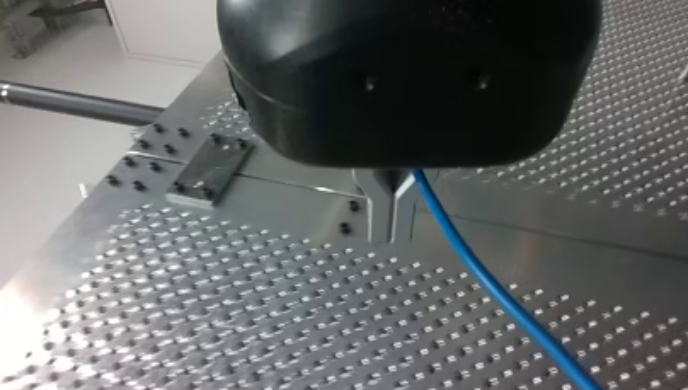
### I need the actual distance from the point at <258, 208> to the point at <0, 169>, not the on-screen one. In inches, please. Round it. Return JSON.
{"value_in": 59}

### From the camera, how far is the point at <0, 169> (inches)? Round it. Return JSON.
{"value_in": 64}

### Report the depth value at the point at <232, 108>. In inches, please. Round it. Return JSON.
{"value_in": 24}

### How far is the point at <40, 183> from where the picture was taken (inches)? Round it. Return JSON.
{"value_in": 62}

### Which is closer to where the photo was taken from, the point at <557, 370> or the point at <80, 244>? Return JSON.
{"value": "point at <557, 370>"}

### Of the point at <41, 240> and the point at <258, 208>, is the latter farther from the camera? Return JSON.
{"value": false}

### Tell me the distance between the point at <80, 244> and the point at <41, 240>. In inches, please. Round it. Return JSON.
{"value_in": 44}

